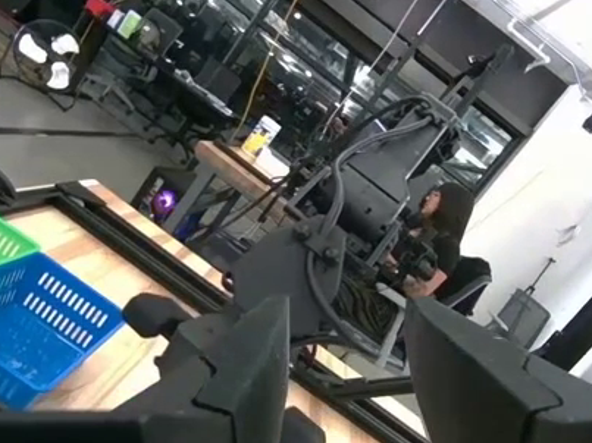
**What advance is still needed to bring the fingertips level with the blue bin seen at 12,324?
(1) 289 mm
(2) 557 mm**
(1) 289 mm

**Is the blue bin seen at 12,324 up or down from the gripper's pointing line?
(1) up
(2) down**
(2) down

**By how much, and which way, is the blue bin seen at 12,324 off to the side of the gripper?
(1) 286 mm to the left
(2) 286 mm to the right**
(1) 286 mm to the left

